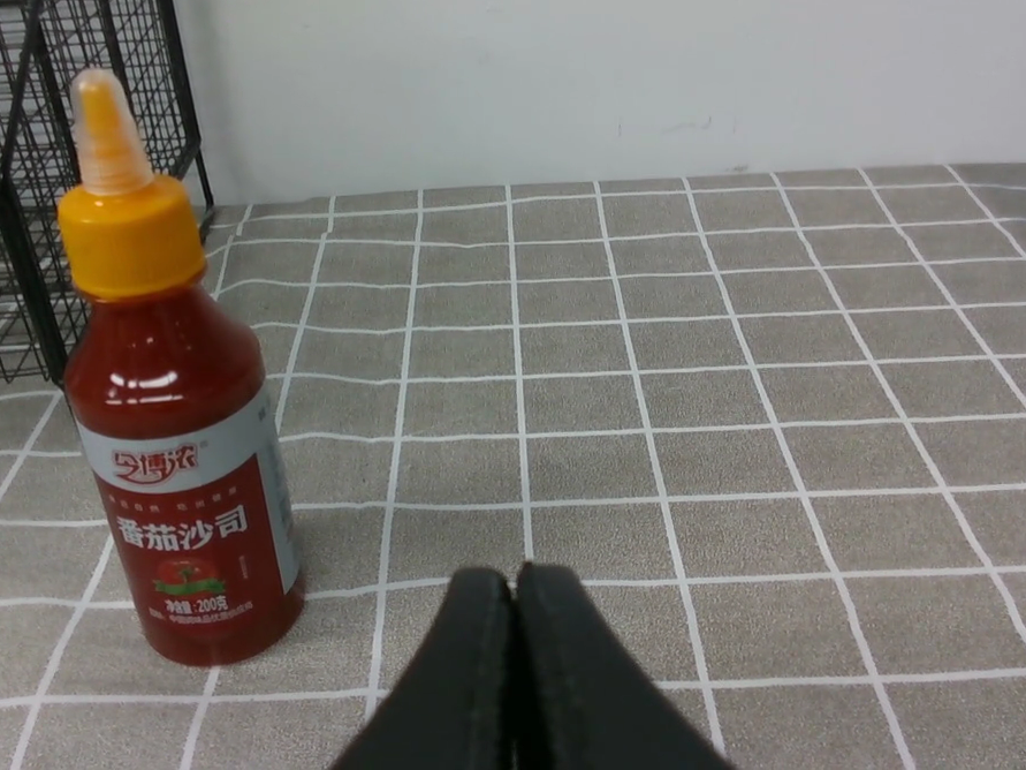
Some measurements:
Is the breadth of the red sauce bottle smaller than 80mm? Yes
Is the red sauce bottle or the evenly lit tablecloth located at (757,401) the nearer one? The red sauce bottle
